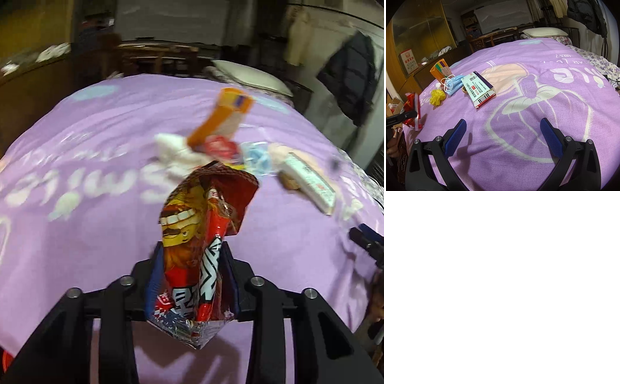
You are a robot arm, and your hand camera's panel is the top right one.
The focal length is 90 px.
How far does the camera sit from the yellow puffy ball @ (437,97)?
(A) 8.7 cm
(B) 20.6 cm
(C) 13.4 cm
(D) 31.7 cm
B
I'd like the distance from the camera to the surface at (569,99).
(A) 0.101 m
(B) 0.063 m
A
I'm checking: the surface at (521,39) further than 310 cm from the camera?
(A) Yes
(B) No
B
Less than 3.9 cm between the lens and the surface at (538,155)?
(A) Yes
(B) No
B
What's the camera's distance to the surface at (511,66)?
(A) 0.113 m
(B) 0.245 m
B
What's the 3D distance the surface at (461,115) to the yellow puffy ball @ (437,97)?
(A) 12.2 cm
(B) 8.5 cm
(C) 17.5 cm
A
